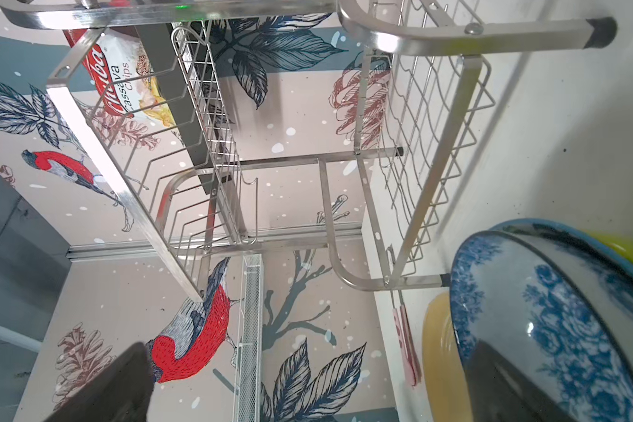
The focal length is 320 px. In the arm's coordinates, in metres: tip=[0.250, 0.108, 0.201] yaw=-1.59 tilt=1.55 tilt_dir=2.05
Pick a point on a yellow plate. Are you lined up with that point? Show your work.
Yellow plate: at (442, 368)
Going straight down, the gripper lands at: (623, 346)
Error right in the image ≈ -0.020 m
Error up in the image ≈ -0.304 m
Image right, in the arm's axes = (cos(yaw), sin(yaw)) = (cos(-1.59), sin(-1.59)) = (-0.019, -1.000)
Image up, in the arm's axes = (-sin(yaw), cos(yaw)) = (1.000, -0.019)
Move = error right · image right + error up · image up = -0.020 · (-0.019, -1.000) + (-0.304) · (1.000, -0.019) = (-0.304, 0.026) m
New position = tip + move = (0.250, 0.108) + (-0.304, 0.026) = (-0.054, 0.134) m
Distance to move = √((-0.304)² + 0.026²) = 0.305 m
Lined up (within 0.02 m)? 0.305 ≥ 0.02, so no
